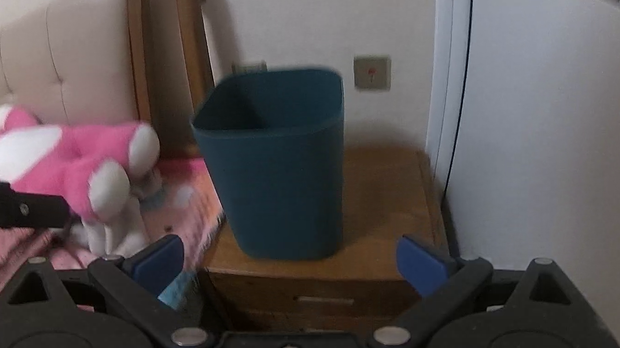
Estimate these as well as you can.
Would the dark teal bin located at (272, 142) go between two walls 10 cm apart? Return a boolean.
false
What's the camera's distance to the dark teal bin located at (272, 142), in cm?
43.3 cm
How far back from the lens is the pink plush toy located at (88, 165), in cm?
56.1 cm
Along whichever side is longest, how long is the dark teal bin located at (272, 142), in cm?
34.2 cm
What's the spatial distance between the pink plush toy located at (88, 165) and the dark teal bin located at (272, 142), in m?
0.381 m
